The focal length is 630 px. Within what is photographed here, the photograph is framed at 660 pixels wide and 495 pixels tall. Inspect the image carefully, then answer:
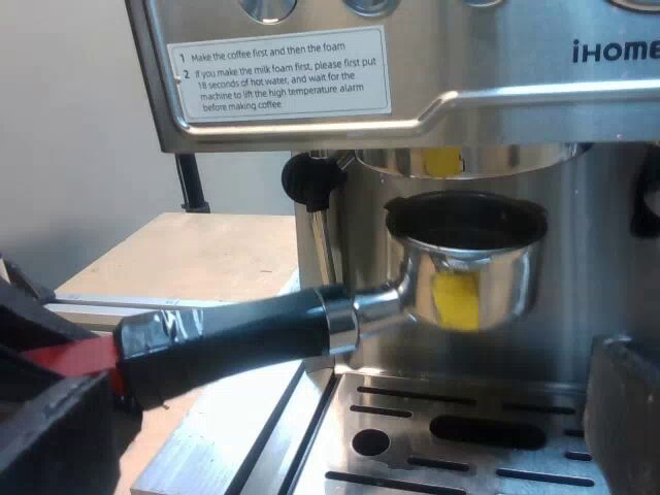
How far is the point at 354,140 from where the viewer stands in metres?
0.196

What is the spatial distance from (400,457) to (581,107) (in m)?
0.196

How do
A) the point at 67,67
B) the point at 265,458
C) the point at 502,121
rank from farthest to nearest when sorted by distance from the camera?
the point at 67,67
the point at 265,458
the point at 502,121

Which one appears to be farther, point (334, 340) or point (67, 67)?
point (67, 67)

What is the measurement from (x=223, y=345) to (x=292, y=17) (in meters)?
0.110

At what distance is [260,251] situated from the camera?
68.4 cm

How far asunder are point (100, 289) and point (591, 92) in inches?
22.49

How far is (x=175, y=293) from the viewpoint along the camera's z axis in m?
0.617

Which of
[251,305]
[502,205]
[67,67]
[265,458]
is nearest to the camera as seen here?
[251,305]

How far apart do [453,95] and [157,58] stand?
0.095 meters

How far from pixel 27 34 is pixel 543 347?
1.294 metres

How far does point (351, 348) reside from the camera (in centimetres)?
24.6

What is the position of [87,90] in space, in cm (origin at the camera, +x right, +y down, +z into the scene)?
(-51.8, -34.8, 130.5)

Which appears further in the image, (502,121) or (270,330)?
(270,330)

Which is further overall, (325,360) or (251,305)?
(325,360)

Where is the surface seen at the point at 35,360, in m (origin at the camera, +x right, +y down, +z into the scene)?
(-0.102, 0.034, 0.213)

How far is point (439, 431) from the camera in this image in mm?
323

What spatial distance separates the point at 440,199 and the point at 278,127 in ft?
0.304

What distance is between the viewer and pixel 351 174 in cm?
32.3

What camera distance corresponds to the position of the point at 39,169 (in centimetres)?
142.2

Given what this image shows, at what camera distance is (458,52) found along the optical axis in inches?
6.95

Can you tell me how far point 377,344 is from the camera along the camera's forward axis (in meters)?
0.362

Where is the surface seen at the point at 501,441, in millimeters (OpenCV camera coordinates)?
(80, 90, 312)
